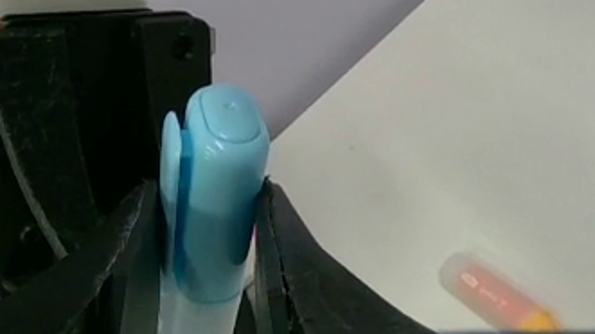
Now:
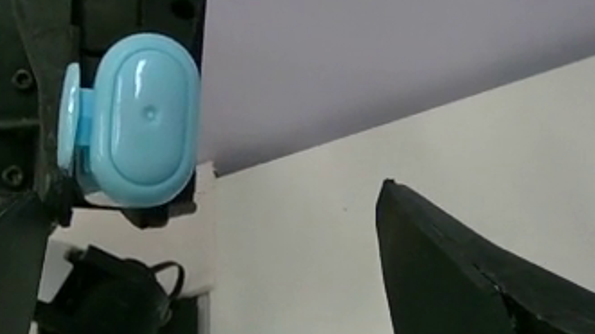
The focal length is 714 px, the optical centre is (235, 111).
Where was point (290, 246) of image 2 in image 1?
[315, 201]
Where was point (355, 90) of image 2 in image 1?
[321, 36]
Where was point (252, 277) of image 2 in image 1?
hidden
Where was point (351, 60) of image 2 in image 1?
[302, 8]
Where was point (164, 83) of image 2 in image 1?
moved
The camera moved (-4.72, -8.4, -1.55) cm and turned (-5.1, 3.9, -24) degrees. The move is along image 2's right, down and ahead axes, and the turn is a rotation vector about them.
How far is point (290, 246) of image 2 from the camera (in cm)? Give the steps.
Same point in image 1: (315, 201)
Lens distortion: small
With the camera's turn undone = (315, 201) rotated by (5.1, -3.9, 24) degrees = (237, 153)
Disparity in y = 153 - 246 = -93 px
Pixels from centre = 153 - 111 = 42 px
Depth = (focal length · move down - pixels from centre · move ahead) / disparity = (714 · (-8.4) - 42 · (-1.55)) / (-93) = (-5997.6 - (-65.1)) / (-93) = -5932.5 / (-93) = 63.8 cm
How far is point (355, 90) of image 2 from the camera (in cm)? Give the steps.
Same point in image 1: (321, 36)
Lens distortion: small
With the camera's turn undone = (321, 36) rotated by (5.1, -3.9, 24) degrees = (310, 5)
Disparity in y = 5 - 90 = -85 px
Pixels from centre = 5 - 111 = -106 px
Depth = (focal length · move down - pixels from centre · move ahead) / disparity = (714 · (-8.4) - (-106) · (-1.55)) / (-85) = (-5997.6 - 164.3) / (-85) = -6161.9 / (-85) = 72.5 cm
